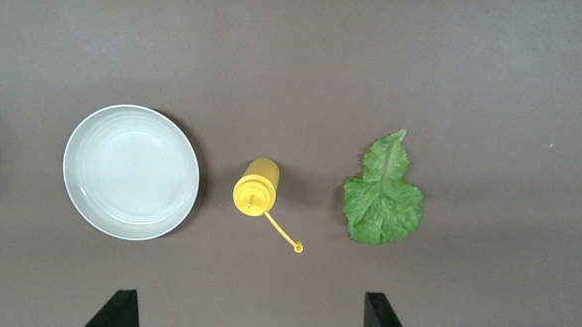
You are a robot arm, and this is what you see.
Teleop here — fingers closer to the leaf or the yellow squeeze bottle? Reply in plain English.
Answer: Closer one's the yellow squeeze bottle.
